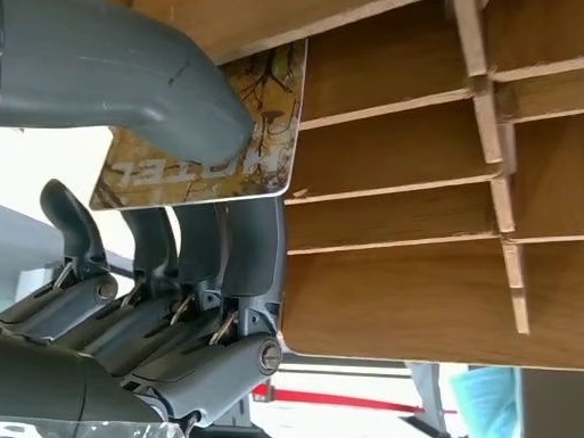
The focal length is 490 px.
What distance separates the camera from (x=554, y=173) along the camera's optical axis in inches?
6.06

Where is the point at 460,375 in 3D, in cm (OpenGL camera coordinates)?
(29.0, -27.4, -87.3)

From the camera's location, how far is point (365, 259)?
0.222m

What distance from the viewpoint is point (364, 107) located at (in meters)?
0.126

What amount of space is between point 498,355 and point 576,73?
0.350 feet

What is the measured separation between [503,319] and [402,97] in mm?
110

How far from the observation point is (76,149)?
34.1 centimetres

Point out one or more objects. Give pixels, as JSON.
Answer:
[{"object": "room key", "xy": [207, 139]}]

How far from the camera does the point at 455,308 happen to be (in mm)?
201

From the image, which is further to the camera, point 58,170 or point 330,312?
point 58,170

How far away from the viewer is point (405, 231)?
163 mm

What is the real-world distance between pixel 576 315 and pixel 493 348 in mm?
30

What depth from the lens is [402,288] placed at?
212mm

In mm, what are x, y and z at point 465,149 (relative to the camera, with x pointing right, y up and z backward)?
(47, 19, -142)

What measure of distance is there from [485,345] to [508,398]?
2.413 feet

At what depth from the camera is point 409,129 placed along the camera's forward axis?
15.1 cm
